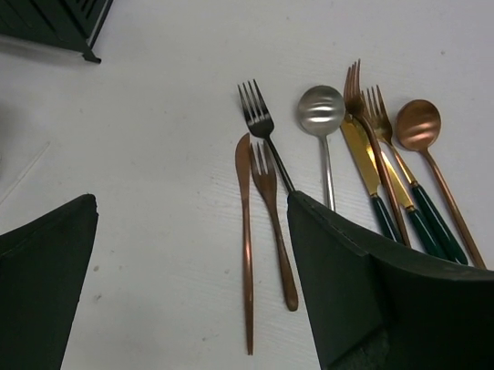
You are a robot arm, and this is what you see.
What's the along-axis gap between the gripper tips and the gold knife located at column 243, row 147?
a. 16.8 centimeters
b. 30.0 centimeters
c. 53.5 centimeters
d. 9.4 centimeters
a. 16.8 centimeters
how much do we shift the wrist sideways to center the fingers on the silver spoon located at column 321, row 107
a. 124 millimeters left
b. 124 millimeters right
b. 124 millimeters right
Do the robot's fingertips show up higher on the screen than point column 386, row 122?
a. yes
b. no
b. no
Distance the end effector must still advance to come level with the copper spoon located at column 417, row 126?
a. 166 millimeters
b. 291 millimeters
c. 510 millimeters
a. 166 millimeters
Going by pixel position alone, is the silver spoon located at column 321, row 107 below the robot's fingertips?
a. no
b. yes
a. no
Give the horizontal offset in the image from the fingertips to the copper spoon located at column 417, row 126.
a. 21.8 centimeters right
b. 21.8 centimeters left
a. 21.8 centimeters right
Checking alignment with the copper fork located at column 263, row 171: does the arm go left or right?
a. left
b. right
b. right
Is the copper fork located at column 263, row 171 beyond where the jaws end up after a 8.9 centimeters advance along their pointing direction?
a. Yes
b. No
a. Yes
